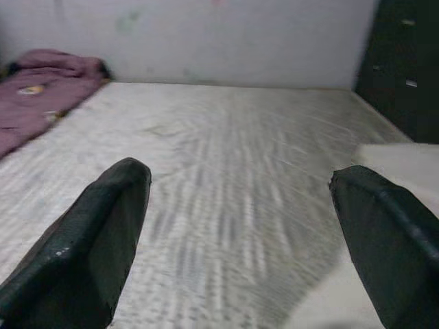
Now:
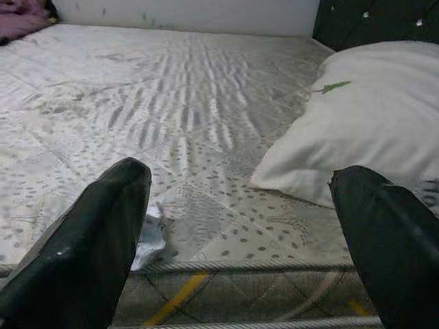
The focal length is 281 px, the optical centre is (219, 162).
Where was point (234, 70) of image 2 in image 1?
[271, 148]
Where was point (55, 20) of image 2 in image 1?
[107, 80]
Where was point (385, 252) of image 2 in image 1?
on the gripper
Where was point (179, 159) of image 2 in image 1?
[214, 294]
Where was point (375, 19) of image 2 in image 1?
[423, 92]
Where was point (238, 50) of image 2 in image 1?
[276, 113]
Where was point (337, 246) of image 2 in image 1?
out of view
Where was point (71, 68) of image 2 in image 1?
[119, 150]
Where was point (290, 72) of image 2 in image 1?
[328, 148]
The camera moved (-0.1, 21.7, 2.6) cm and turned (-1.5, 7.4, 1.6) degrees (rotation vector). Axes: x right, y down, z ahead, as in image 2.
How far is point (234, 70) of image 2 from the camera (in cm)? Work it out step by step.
Same point in image 1: (271, 148)
Lens distortion: small
Without the rotation = (271, 148) rotated by (1.5, -7.4, -1.6) degrees = (234, 140)
Shift in y = 140 - 70 = 70 px
Pixels from centre = 140 - 162 = -22 px
Depth = (focal length × move down - pixels from centre × move ahead) / shift = (281 × 21.7 - (-22) × 2.6) / 70 = (6097.7 - (-57.2)) / 70 = 6154.9 / 70 = 87.9 cm
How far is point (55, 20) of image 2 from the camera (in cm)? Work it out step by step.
Same point in image 1: (107, 80)
Lens distortion: small
Without the rotation = (107, 80) rotated by (1.5, -7.4, -1.6) degrees = (59, 70)
Shift in y = 70 - 20 = 50 px
Pixels from centre = 70 - 162 = -92 px
Depth = (focal length × move down - pixels from centre × move ahead) / shift = (281 × 21.7 - (-92) × 2.6) / 50 = (6097.7 - (-239.2)) / 50 = 6336.9 / 50 = 126.7 cm
